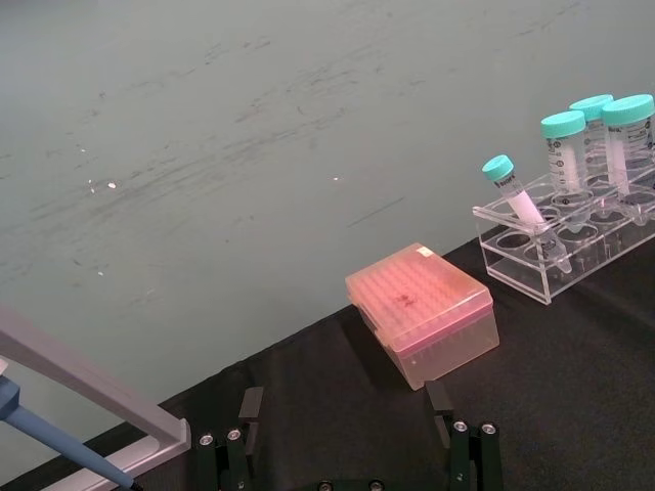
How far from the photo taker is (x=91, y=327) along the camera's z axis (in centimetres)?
63.2

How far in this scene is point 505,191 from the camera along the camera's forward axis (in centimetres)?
32.2

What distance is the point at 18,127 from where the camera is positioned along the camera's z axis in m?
0.529

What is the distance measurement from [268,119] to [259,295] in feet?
0.967

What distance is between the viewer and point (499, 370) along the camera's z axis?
0.293 m

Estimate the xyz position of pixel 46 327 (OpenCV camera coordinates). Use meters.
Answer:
(-0.433, 0.136, 0.612)

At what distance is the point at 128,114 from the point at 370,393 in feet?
1.632

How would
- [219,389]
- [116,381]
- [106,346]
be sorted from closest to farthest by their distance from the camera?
[116,381] < [219,389] < [106,346]

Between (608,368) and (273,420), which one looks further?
(273,420)

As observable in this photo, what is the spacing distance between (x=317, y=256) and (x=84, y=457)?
511 mm

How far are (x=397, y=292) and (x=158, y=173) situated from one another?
43.1 centimetres

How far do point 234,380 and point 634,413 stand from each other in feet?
1.039

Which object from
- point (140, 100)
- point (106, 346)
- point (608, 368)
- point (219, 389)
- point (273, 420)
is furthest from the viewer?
point (106, 346)

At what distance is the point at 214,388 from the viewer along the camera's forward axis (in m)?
0.394

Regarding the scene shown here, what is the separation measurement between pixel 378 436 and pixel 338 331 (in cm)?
13.4

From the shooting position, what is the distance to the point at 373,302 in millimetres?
335

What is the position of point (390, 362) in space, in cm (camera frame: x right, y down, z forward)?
(5.2, 10.4, 34.1)

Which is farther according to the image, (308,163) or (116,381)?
(308,163)

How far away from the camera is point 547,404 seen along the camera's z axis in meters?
0.258

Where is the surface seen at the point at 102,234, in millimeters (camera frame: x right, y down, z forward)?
(-337, -7, 598)

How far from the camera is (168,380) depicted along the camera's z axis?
2.284 ft

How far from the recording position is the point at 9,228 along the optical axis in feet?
1.834

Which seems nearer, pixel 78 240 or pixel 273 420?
pixel 273 420
